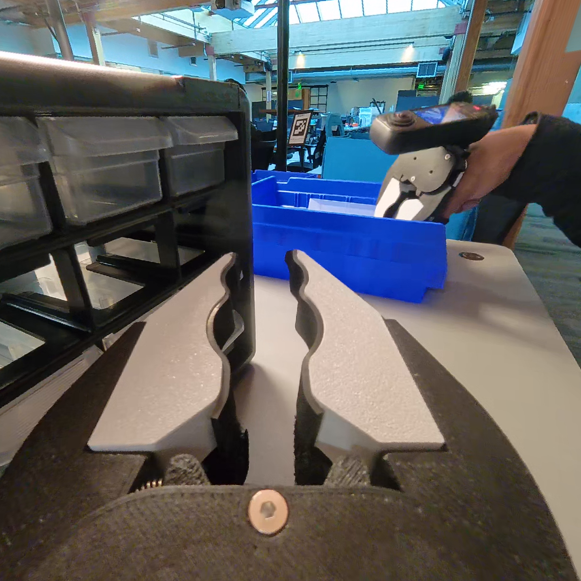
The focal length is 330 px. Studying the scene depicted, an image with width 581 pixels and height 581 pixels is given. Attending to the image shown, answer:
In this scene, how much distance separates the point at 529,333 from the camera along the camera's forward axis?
35.5 centimetres

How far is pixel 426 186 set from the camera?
374mm

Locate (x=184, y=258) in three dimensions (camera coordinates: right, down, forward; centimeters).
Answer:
(-7.5, -2.3, 22.1)

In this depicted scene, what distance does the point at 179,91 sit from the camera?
0.147 meters

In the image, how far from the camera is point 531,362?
315 millimetres

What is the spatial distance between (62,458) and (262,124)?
531.3 cm

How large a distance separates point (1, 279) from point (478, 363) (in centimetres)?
34.5

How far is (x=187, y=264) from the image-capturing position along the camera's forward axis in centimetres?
21.1

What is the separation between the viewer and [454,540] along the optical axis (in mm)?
49

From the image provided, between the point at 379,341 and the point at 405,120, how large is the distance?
0.292m

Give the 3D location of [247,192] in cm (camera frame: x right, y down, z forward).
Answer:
(-3.0, -6.5, 21.4)

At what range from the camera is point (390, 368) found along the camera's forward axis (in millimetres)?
81

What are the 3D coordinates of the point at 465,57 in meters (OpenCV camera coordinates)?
(2.567, -3.492, 5.089)

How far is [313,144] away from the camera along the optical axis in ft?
16.409

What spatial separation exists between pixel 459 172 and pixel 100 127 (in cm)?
34.4

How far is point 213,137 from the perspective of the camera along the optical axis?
173 mm

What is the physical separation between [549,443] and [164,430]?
0.908 ft

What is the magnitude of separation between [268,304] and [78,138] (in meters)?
0.294
